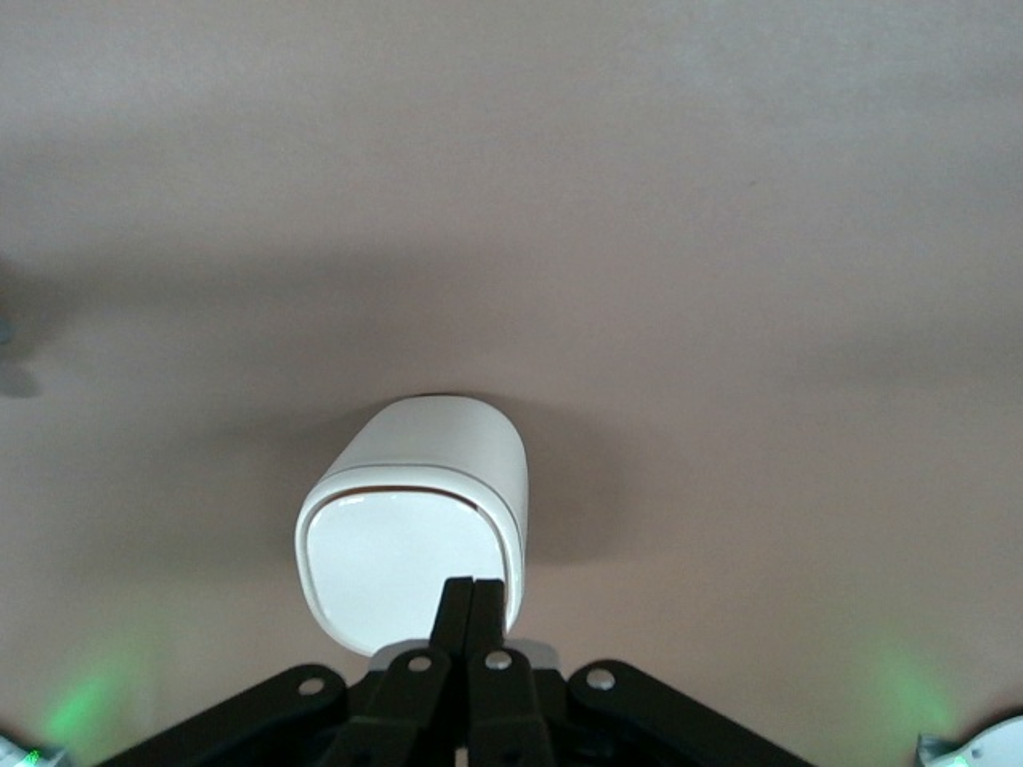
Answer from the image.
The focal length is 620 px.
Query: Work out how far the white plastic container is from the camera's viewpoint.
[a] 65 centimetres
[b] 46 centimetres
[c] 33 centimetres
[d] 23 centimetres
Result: [c]
